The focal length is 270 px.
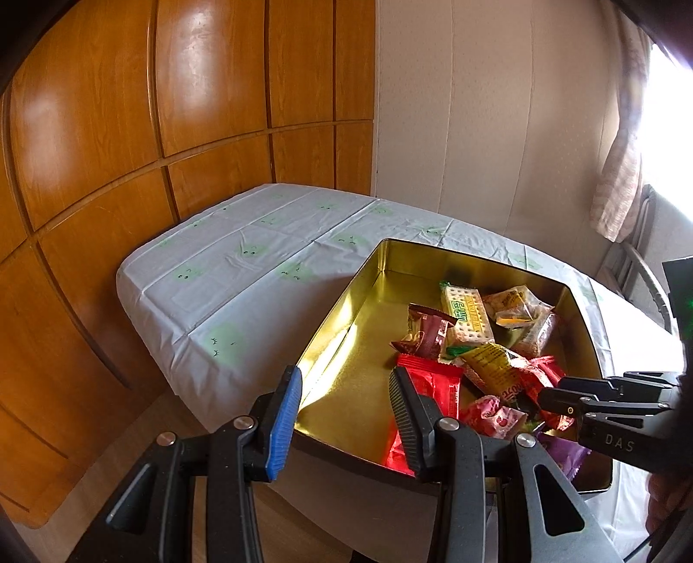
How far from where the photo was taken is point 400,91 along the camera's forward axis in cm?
104.0

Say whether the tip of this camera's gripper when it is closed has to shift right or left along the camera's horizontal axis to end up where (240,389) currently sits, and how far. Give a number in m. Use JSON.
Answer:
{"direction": "left", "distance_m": 0.098}

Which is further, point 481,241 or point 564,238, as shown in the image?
point 564,238

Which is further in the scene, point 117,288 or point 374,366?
point 117,288

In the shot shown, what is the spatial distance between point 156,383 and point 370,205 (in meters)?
0.836

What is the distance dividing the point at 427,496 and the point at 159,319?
0.367 metres

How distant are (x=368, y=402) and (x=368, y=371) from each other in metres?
0.033

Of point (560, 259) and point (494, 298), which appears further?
point (560, 259)

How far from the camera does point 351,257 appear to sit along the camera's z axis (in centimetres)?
40.4

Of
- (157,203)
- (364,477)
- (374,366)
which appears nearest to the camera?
(364,477)

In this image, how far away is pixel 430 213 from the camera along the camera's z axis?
0.539 m

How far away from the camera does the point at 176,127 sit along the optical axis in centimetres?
46.3

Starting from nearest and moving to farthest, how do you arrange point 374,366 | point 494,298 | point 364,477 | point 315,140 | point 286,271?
point 364,477 → point 374,366 → point 494,298 → point 286,271 → point 315,140

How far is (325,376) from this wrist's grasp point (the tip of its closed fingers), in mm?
117

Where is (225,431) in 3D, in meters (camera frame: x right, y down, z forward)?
(-0.037, 0.040, 0.069)

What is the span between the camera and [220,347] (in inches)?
10.47

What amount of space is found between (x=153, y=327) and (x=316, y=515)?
0.307 metres

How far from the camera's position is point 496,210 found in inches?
45.86

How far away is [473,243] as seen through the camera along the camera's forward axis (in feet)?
1.445

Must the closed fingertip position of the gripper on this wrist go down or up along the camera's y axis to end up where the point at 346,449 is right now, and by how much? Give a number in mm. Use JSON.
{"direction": "down", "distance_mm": 82}

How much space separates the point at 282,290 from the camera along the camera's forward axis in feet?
1.125

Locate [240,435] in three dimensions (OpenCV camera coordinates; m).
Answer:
(-0.031, 0.040, 0.069)

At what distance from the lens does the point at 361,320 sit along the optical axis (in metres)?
0.300

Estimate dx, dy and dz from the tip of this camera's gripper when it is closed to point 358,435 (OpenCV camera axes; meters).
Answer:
(0.012, 0.073, 0.067)

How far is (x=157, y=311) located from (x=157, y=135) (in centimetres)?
47.3

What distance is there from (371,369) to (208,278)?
0.277 m

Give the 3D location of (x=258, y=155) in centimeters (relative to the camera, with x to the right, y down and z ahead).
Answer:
(-27.8, -47.8, 74.3)
